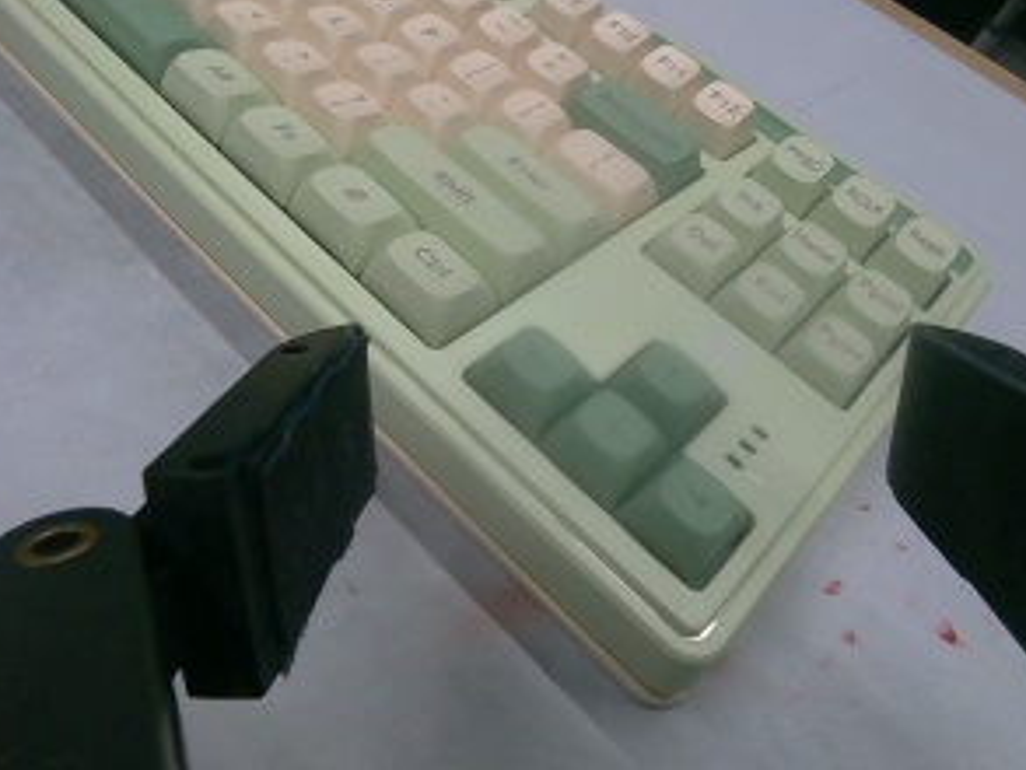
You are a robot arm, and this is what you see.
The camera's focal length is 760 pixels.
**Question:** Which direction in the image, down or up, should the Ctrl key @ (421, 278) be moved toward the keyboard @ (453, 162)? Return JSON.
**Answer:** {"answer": "up"}

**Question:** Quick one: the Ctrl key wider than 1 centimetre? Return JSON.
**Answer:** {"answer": true}

